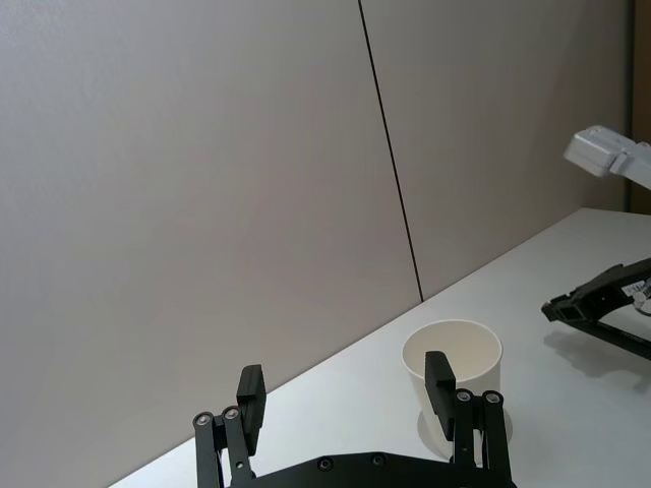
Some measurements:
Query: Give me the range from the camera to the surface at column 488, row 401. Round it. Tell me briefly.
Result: 6 in from the camera.
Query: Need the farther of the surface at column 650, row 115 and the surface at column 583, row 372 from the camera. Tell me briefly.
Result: The surface at column 650, row 115, by depth.
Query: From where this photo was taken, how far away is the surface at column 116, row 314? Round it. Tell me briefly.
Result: Close to 18 in.
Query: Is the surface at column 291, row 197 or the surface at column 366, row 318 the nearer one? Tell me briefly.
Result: That would be the surface at column 291, row 197.
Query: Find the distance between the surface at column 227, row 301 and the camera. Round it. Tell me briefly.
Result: Approximately 20 in.
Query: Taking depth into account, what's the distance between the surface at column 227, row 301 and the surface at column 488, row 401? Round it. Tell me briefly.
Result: I'd say 16 in.
